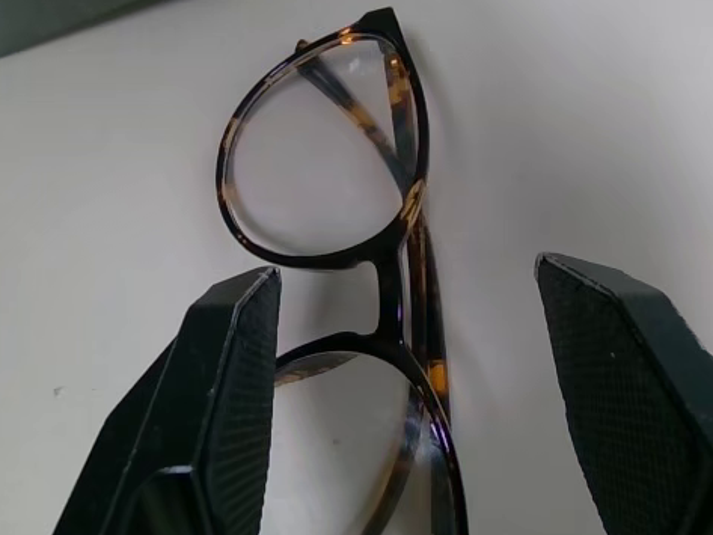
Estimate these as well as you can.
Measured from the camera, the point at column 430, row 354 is 124 mm away.
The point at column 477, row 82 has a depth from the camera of 143 mm.
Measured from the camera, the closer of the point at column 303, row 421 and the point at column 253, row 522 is the point at column 253, row 522.
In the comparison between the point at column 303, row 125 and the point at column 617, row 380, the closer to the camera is the point at column 617, row 380.
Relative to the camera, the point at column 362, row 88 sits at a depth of 139 mm.
